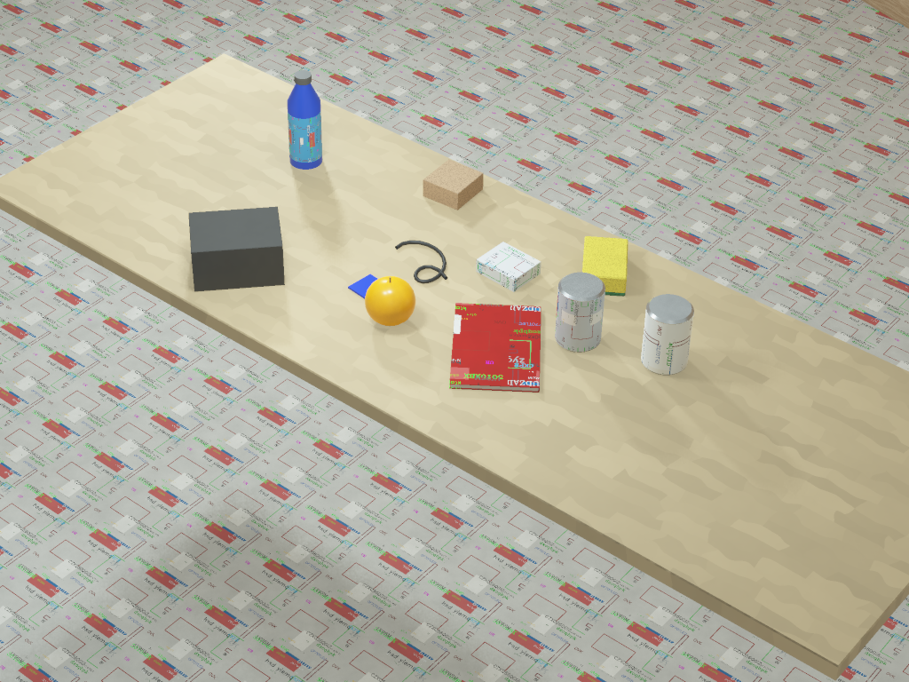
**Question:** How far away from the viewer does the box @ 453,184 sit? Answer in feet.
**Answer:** 10.7

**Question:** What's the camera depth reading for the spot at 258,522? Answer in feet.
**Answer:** 12.2

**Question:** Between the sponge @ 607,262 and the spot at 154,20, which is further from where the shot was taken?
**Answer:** spot at 154,20

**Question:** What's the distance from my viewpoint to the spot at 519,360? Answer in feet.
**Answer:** 9.6

